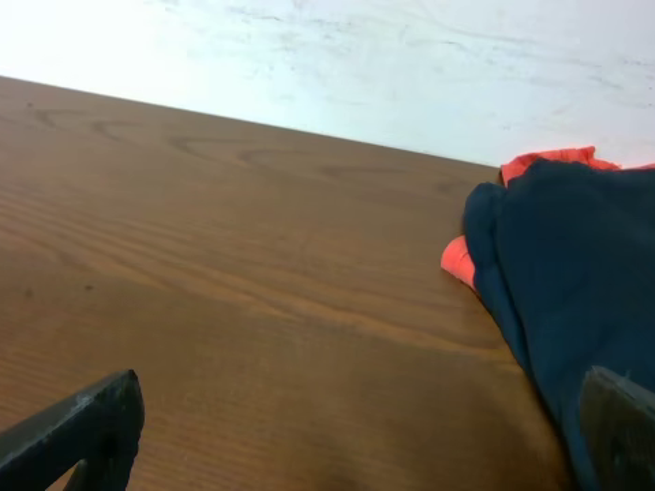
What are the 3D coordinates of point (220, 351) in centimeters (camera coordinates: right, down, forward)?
(-6.9, 6.9, 29.4)

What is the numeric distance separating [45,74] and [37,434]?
77.3 cm

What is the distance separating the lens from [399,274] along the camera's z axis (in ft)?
1.216

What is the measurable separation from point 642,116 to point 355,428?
1.598 feet

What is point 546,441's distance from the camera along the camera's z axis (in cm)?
25.2

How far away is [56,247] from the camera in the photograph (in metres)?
0.371

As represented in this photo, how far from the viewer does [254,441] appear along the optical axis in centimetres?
24.5

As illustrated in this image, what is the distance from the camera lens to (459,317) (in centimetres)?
33.3

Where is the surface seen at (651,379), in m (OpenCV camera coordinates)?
(0.183, 0.076, 0.236)

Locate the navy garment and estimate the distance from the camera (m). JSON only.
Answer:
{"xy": [647, 285], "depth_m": 0.287}

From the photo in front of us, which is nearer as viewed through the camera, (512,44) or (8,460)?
(8,460)

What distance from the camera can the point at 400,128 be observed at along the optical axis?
0.571m

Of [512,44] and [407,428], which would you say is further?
[512,44]

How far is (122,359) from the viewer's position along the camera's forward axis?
285 mm

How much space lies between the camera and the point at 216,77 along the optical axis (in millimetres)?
608

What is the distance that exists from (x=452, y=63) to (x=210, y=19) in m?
0.309

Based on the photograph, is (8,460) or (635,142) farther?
(635,142)

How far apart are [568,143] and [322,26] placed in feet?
1.087
